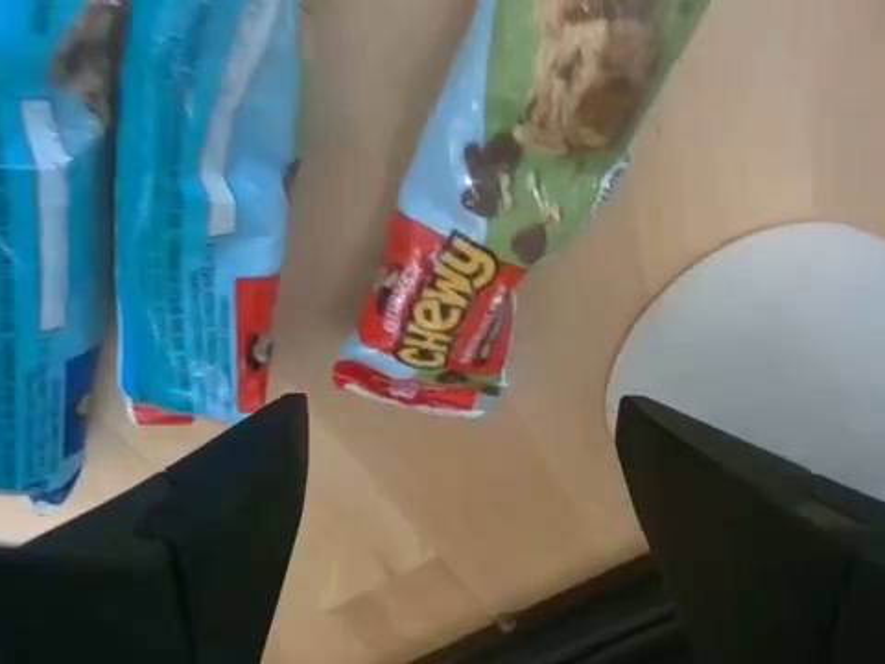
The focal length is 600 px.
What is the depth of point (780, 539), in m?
0.07
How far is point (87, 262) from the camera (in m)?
0.12
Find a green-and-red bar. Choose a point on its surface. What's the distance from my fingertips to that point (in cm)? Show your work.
Where the fingertips would meet: pixel (455, 431), depth ≈ 10.9 cm
Green-and-red bar: pixel (519, 205), depth ≈ 11.6 cm
Ahead = object depth - fingertip depth = 11.6 - 10.9 = 0.7 cm
Right of the fingertips ≈ 1.3 cm
Down from the fingertips ≈ -4.3 cm
Distance = √(ahead² + right² + down²) = √(0.7² + 1.3² + (-4.3)²) = 4.5 cm
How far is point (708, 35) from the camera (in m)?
0.13
